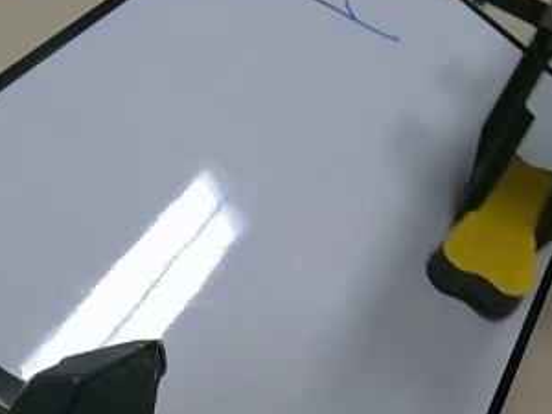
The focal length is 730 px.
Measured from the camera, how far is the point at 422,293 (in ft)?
0.849

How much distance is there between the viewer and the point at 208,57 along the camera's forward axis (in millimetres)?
282

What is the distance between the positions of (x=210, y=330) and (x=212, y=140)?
0.237 feet

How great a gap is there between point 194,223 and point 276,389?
0.198ft

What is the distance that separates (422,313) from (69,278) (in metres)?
0.119

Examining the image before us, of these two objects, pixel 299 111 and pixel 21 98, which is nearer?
pixel 21 98

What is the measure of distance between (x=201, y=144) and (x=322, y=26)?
0.091 m

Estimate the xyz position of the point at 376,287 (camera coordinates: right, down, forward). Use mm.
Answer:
(35, 29, 252)

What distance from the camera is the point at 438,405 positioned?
0.235 m

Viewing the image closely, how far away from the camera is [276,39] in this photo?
0.988ft

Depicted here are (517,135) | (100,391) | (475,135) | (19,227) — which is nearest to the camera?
(100,391)

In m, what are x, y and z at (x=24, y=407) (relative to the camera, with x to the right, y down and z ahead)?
(-0.025, 0.020, 0.073)

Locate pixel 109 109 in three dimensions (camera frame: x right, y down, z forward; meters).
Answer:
(-0.054, -0.031, 0.253)

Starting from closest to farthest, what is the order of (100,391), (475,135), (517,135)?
1. (100,391)
2. (517,135)
3. (475,135)

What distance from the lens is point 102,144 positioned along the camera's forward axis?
24.4 centimetres

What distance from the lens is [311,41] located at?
0.308m

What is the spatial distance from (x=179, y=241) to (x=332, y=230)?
0.056m

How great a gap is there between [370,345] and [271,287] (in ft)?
0.126

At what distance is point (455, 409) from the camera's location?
0.237 m

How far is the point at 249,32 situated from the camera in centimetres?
29.8

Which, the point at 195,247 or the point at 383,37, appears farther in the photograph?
the point at 383,37

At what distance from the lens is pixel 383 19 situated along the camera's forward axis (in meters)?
0.335

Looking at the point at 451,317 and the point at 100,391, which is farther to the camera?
the point at 451,317
